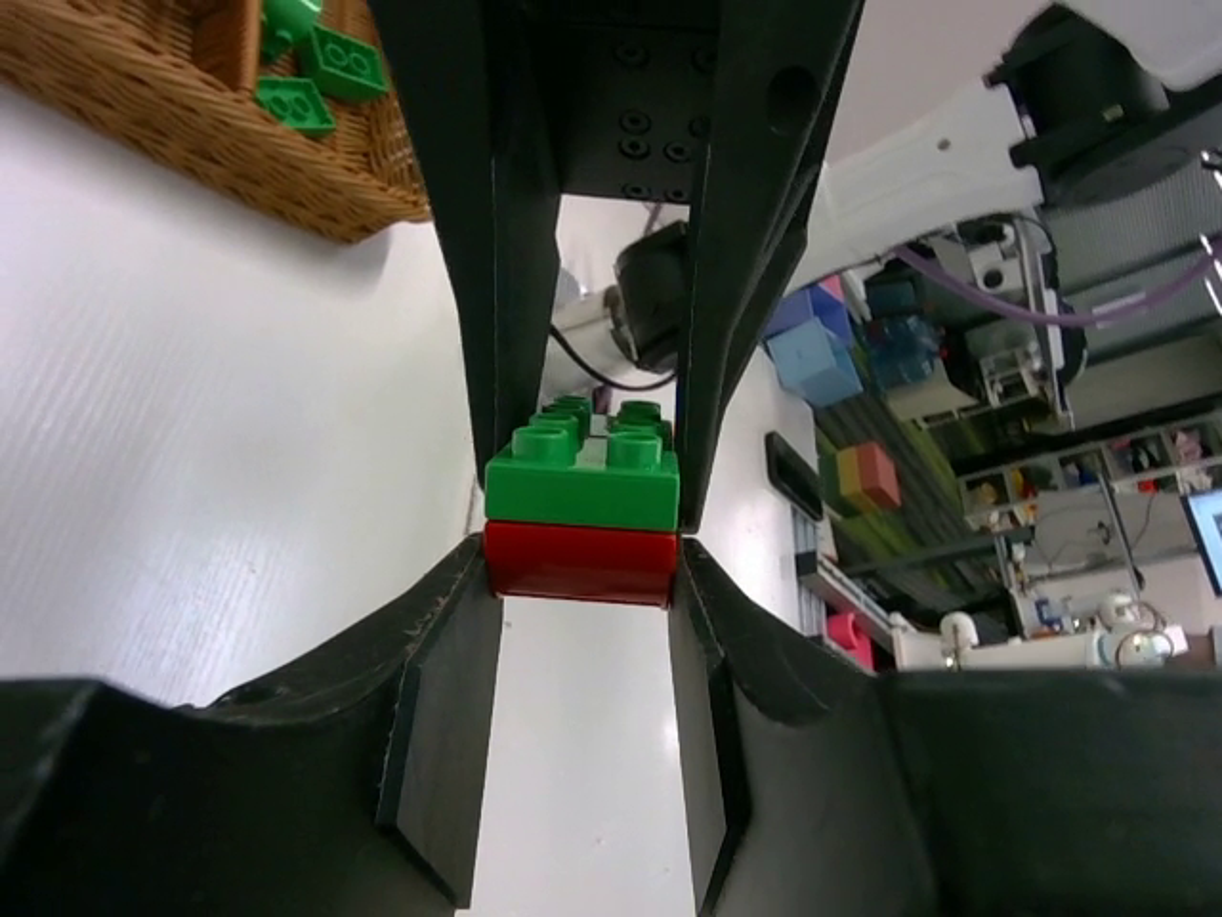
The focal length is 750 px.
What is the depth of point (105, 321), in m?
0.331
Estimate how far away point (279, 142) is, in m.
0.362
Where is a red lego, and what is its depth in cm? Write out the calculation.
Position in the image: (545, 562)
Opposite edges: (486, 557), (674, 570)
Size in pixels = √((674 − 486)² + (570 − 557)²) = 188 px
True size ≈ 3.2 cm
Depth = focal length × true size / size in pixels = 750 × 3.2 / 188 = 12.8 cm
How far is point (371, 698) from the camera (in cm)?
7.2
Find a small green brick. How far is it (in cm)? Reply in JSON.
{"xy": [294, 104], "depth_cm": 42.7}
